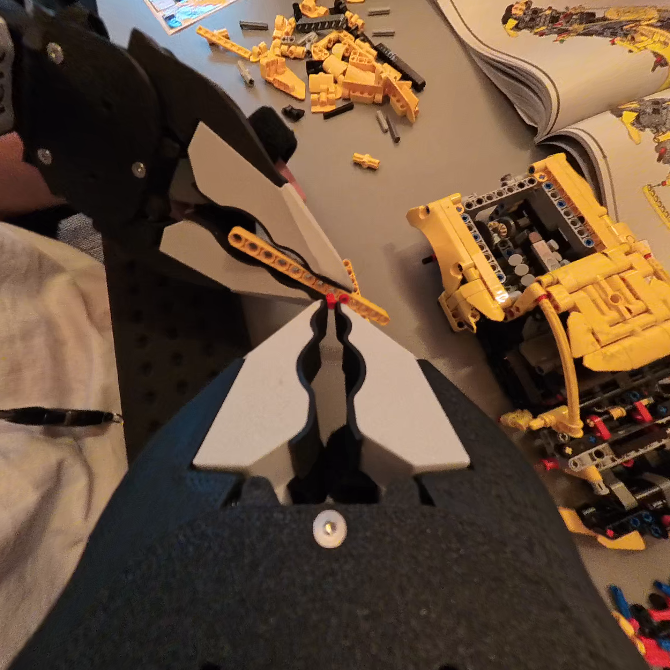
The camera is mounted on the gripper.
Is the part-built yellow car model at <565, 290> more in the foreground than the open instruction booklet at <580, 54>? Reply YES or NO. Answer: YES.
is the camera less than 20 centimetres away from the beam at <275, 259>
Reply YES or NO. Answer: YES.
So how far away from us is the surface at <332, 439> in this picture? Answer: About 20.5 centimetres from the camera.
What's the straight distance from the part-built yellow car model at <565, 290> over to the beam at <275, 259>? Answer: Best guess: 15.8 centimetres.
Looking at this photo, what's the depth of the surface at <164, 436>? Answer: It's 7.0 centimetres away.
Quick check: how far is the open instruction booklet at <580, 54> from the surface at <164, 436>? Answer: ~39.3 centimetres
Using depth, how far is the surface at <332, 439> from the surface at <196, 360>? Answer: It comes to 11.5 centimetres.
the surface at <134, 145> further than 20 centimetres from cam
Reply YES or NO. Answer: NO.
